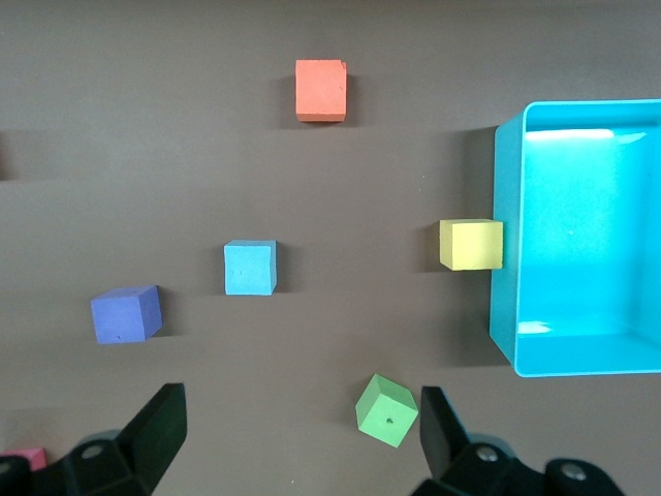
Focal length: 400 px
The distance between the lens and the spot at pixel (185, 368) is 58 cm.
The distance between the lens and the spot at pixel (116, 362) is 58 cm.
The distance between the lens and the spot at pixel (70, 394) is 58 cm.
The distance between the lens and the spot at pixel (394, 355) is 58 cm.
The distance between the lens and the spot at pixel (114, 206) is 54 cm.
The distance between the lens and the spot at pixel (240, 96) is 53 cm.
